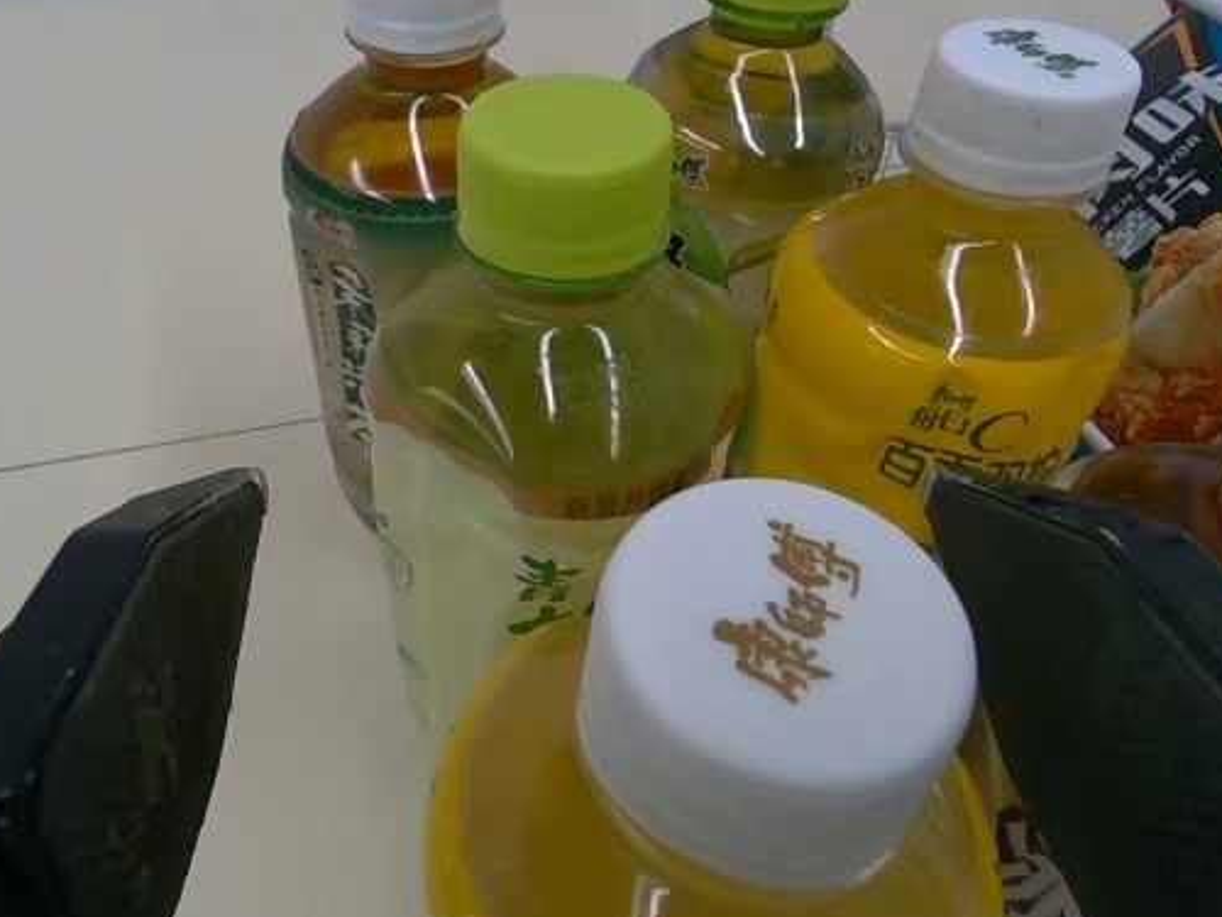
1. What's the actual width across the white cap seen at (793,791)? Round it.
Roughly 1 inch.
